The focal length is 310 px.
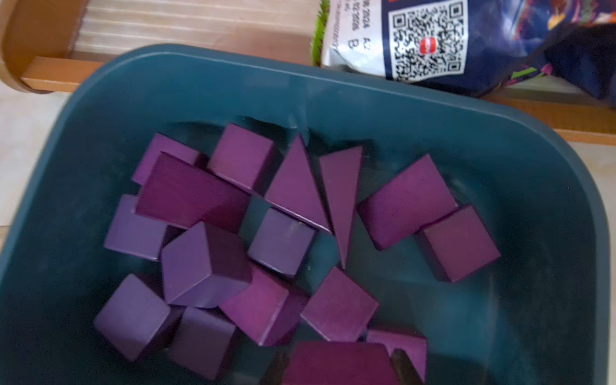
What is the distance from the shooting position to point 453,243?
0.15 metres

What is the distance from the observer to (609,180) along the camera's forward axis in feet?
0.57

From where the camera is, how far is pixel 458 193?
180mm

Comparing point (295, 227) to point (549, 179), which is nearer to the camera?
point (549, 179)

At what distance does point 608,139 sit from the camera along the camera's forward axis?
0.515 ft

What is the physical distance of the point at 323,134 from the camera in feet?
0.61

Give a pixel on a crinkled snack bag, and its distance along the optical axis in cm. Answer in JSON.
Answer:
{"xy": [512, 24], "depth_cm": 11.8}

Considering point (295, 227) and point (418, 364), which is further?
point (295, 227)

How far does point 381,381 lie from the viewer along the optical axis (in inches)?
2.84

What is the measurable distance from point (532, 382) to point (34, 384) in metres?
0.22

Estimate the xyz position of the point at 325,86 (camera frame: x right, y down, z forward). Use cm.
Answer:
(0.9, -4.7, 14.4)

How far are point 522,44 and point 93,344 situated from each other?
0.819 feet

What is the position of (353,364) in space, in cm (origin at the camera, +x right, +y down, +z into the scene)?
(1.2, 4.2, 8.0)

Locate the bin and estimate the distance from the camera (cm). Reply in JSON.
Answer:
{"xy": [51, 357], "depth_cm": 15.9}

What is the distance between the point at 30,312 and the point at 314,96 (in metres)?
0.17

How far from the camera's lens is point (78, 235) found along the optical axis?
17.4 cm

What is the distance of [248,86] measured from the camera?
162 millimetres

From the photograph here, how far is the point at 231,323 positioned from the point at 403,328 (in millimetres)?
93

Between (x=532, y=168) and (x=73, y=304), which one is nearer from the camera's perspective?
(x=532, y=168)
